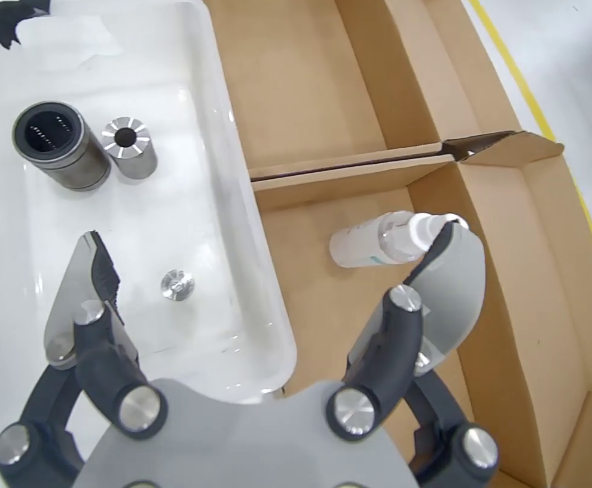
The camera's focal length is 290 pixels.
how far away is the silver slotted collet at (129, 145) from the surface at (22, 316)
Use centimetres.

The distance of the surface at (22, 316) from the silver slotted collet at (129, 145) is about 16.6 centimeters.

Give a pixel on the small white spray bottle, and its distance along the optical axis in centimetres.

(383, 238), 21.9 centimeters

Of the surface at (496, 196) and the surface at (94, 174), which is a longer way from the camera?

Comparing the surface at (94, 174) and the surface at (496, 196), the more distant object is the surface at (496, 196).

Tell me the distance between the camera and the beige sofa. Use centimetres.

I don't see a beige sofa.

